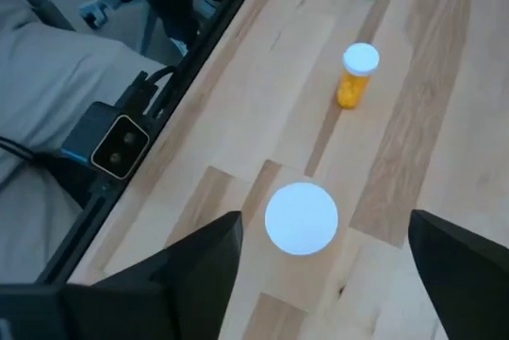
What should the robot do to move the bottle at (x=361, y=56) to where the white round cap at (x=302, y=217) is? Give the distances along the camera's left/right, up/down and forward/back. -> left 45 mm; down 116 mm; back 43 mm
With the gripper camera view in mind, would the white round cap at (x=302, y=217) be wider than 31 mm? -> yes
